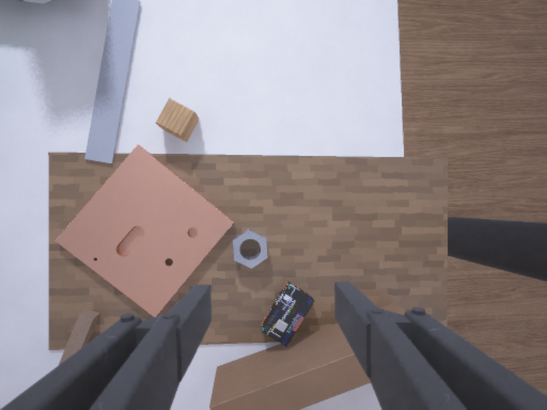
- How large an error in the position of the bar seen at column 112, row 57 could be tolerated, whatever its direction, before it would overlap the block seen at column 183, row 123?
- 4.9cm
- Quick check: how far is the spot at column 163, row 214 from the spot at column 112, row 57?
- 19.2cm
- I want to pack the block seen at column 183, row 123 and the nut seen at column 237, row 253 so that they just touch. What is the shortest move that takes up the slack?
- 12.7cm
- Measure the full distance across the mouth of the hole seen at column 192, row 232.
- 1.2cm
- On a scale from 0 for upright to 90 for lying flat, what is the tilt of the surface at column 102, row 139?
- 90 degrees
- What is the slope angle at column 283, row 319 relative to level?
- 0 degrees
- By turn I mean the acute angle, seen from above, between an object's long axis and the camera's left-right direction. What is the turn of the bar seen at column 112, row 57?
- 81 degrees
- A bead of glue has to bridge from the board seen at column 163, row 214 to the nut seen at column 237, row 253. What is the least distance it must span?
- 1.2cm
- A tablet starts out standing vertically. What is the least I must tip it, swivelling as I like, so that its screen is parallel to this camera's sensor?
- 85 degrees
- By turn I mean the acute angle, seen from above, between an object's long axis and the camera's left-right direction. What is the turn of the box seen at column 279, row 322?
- 58 degrees
